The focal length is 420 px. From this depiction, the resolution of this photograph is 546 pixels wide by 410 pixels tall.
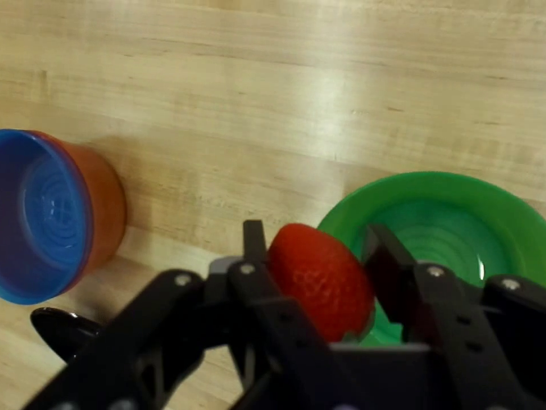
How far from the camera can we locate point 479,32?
225 millimetres

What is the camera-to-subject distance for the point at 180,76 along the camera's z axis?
0.933 ft

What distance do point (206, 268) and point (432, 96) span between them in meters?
0.180

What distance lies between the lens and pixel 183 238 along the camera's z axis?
297mm

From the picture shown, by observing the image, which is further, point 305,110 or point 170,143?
point 170,143

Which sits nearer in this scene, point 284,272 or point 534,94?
point 284,272

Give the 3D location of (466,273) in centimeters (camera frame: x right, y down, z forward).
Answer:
(10.5, 3.7, 23.7)

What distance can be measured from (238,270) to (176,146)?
0.188 m

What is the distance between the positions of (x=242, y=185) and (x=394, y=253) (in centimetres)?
15.2

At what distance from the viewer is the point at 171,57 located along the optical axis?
0.285 metres

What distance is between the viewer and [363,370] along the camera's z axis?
3.50 inches

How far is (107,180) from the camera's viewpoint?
290 millimetres

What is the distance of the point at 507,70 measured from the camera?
22.3 centimetres

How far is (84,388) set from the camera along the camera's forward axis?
0.077m

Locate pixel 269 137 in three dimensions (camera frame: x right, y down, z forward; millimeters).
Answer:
(-2, -43, 268)

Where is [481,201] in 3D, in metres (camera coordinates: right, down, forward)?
(0.100, -0.002, 0.209)

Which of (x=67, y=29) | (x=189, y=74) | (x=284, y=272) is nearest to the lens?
(x=284, y=272)

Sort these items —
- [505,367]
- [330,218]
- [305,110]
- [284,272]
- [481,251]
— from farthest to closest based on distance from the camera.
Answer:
1. [305,110]
2. [481,251]
3. [330,218]
4. [284,272]
5. [505,367]

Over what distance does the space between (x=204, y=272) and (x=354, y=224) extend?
11.6 cm

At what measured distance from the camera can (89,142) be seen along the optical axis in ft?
1.037

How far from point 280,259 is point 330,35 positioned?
0.156 m

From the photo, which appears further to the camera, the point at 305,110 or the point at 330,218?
the point at 305,110

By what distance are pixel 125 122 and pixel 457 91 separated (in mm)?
220
